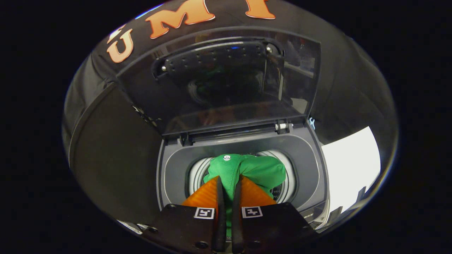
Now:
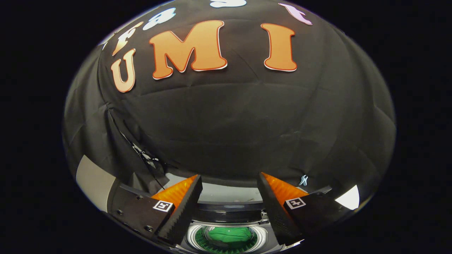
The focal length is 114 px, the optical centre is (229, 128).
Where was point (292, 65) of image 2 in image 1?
[270, 15]
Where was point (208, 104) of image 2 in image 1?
hidden
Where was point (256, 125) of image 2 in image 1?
hidden
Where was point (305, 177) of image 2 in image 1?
[311, 120]
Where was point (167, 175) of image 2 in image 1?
hidden
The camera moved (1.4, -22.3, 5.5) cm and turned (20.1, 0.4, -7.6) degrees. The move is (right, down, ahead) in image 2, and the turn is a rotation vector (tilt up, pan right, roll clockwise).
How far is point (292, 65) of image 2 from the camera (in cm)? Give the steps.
Same point in image 1: (270, 15)
Lens distortion: too large to triangulate
Estimated depth ≈ 39.3 cm
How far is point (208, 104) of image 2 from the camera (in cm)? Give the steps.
Same point in image 1: hidden, so can't triangulate
Estimated depth ≈ 55.6 cm
